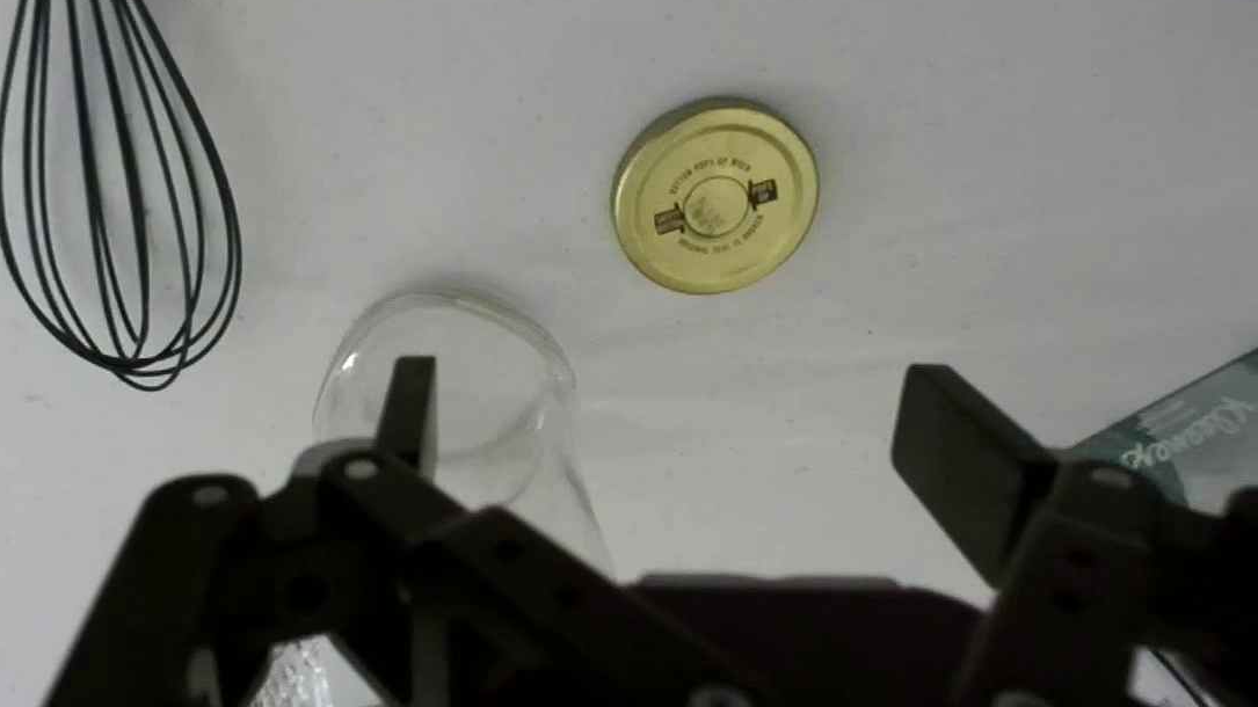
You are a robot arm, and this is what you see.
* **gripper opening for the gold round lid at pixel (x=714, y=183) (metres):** 0.066
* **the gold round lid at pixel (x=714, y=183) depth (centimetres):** 27.5
